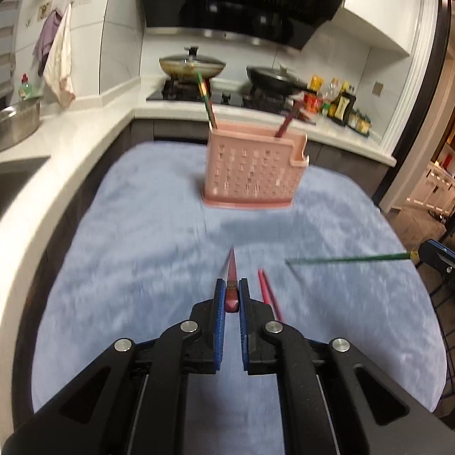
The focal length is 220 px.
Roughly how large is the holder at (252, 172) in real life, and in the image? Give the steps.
Real size ≈ 16.0 cm
Edge pixels: (252, 209), (261, 125)
Apparent size = √((261 − 252)² + (209 − 125)²) = 84 px
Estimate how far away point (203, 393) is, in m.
0.181
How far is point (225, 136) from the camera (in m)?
0.308
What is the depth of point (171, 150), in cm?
53.7
